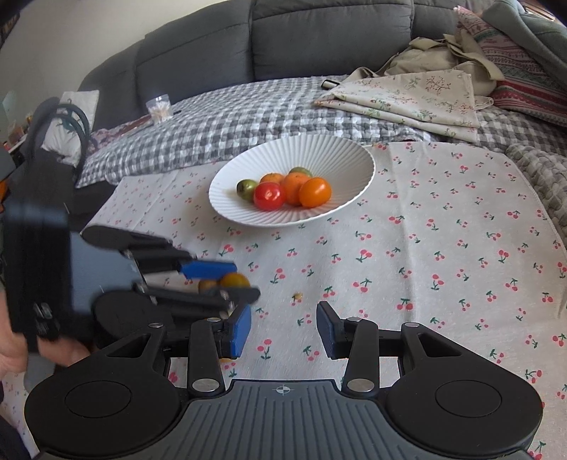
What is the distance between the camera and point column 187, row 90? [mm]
Close to 877 mm.
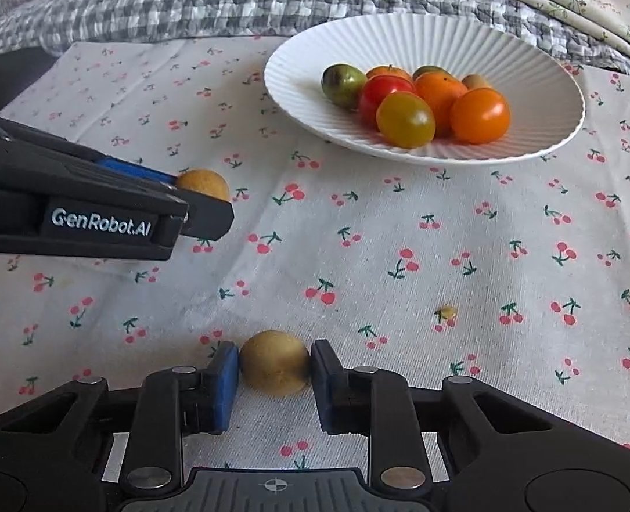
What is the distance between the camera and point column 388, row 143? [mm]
Close to 224 mm.
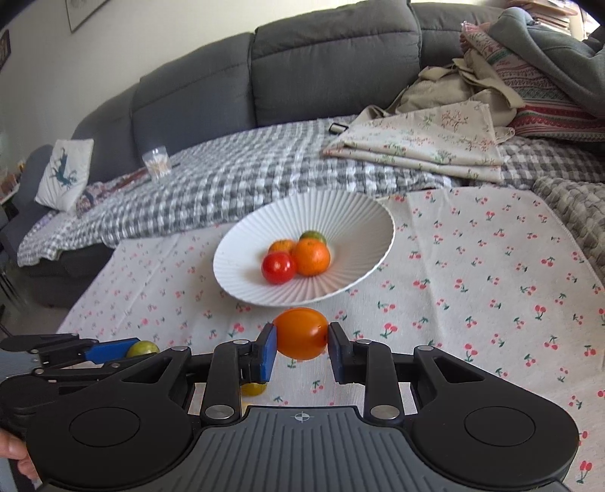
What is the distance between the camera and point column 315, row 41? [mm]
Close to 710 mm.
